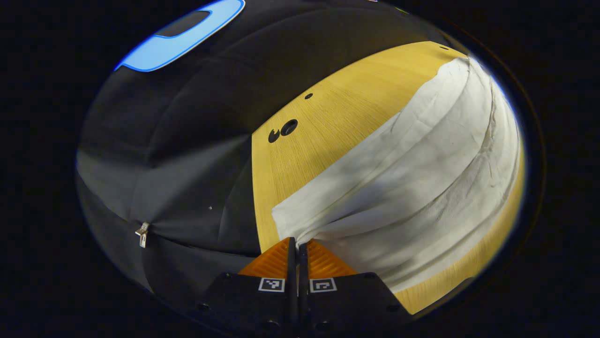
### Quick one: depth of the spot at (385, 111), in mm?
215 millimeters.

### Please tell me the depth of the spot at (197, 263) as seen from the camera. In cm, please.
31.2 centimeters.

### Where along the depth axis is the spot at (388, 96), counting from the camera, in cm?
22.5 centimeters.

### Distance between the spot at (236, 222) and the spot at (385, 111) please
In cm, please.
57.4 centimeters.

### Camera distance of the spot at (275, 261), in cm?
9.7 centimeters.

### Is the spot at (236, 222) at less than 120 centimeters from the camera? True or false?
True.

